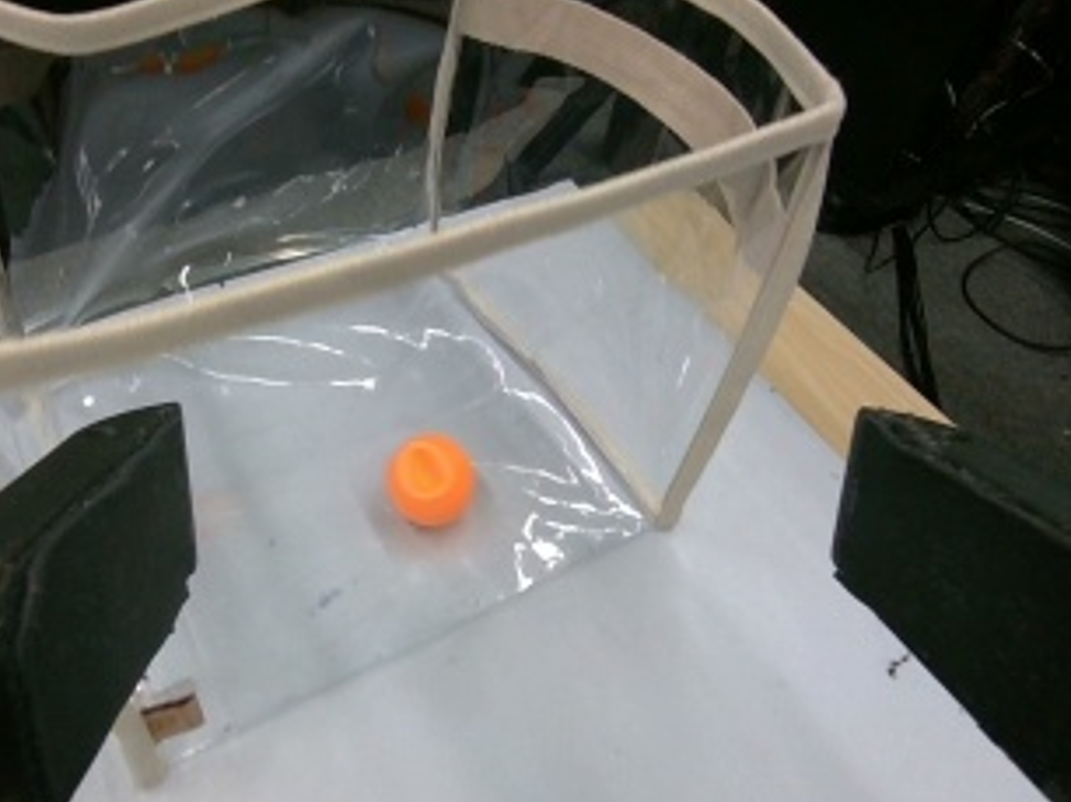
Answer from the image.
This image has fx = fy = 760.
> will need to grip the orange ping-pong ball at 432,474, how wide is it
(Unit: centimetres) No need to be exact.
Close to 4 centimetres.
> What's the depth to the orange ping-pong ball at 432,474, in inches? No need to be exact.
13 inches, roughly.
